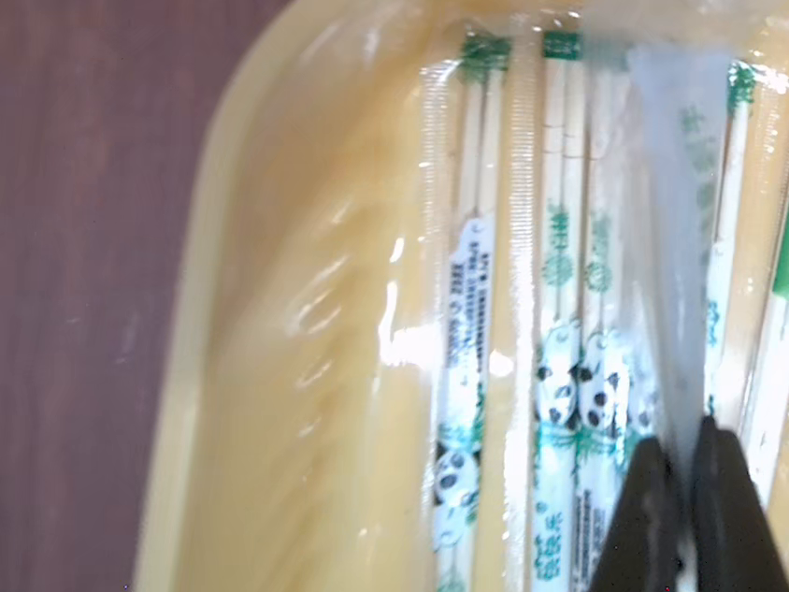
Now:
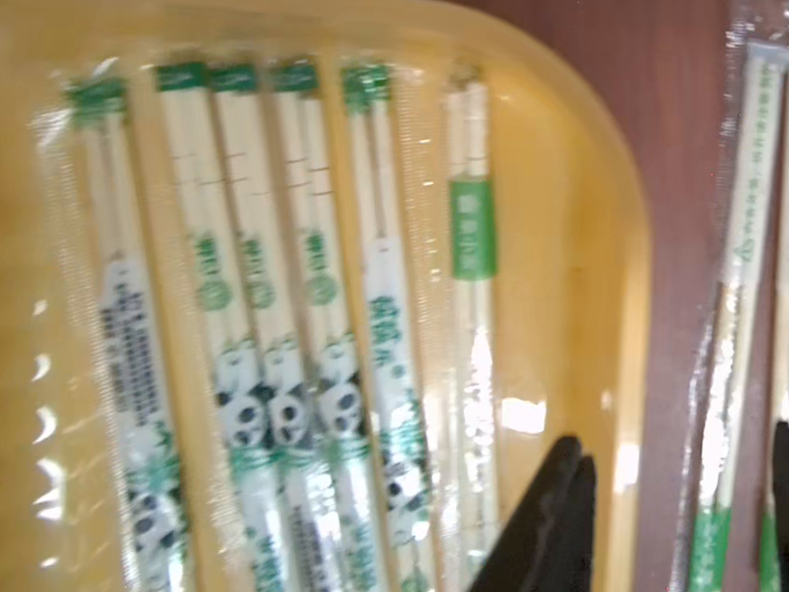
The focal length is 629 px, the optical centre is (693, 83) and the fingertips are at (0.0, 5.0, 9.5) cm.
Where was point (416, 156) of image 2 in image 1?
[759, 164]
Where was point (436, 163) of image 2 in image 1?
[776, 174]
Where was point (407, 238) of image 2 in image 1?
[737, 245]
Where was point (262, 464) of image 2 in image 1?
[564, 443]
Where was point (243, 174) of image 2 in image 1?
[604, 154]
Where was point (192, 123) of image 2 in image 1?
[569, 95]
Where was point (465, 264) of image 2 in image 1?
out of view
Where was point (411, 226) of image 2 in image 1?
[742, 234]
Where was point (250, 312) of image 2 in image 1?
[583, 292]
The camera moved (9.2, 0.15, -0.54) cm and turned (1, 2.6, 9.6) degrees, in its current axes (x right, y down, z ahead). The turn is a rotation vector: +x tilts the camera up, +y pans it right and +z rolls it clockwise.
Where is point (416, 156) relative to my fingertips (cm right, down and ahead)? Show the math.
Same point in image 1: (759, 164)
Lens distortion: small
Without the rotation = (759, 164) rotated by (-1, -2.6, -9.6) degrees = (744, 165)
Parallax in x = 744 − 416 = 328 px
Pixels from centre = 744 − 693 = 51 px
Depth = (focal length × move right − pixels from centre × move ahead) / parallax = (629 × 9.2 − 51 × (-0.54)) / 328 = (5786.8 − (-27.54)) / 328 = 5814.34 / 328 = 17.7 cm
Right of the camera ≈ -7.8 cm
Down from the camera ≈ 1.9 cm
From the fingertips = (right, down, depth) − fingertips = (-7.8, 1.9, 17.7) − (0.0, 5.0, 9.5) = (-7.8, -3.1, 8.2) cm
Between the fingers? no
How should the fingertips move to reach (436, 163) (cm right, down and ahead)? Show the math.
Same point in image 1: (776, 174)
Lens distortion: small
Without the rotation = (776, 174) rotated by (-1, -2.6, -9.6) degrees = (762, 172)
Parallax in x = 762 − 436 = 326 px
Pixels from centre = 762 − 693 = 69 px
Depth = (focal length × move right − pixels from centre × move ahead) / parallax = (629 × 9.2 − 69 × (-0.54)) / 326 = (5786.8 − (-37.26)) / 326 = 5824.06 / 326 = 17.9 cm
Right of the camera ≈ -7.3 cm
Down from the camera ≈ 2.1 cm
From the fingertips = (right, down, depth) − fingertips = (-7.3, 2.1, 17.9) − (0.0, 5.0, 9.5) = (-7.3, -2.9, 8.4) cm
Between the fingers? no
